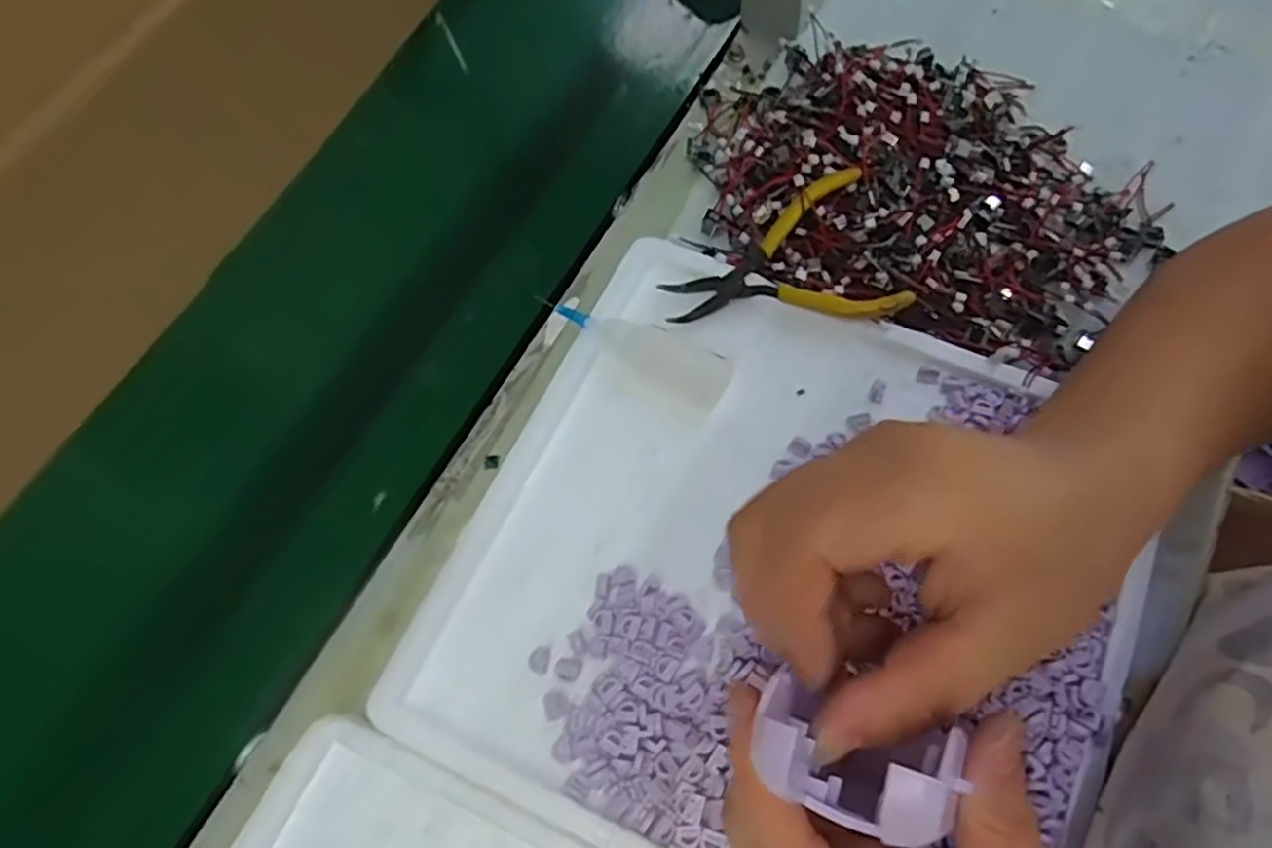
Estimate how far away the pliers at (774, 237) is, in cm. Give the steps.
Edges: (659, 287), (915, 299)
Real size parallel to the image plane ≈ 12.5 cm
Apparent size = √((915 - 659)² + (299 - 287)²) = 256 px
Focal length ≈ 730 px
Depth = focal length × real size / apparent size = 730 × 12.5 / 256 = 35.6 cm
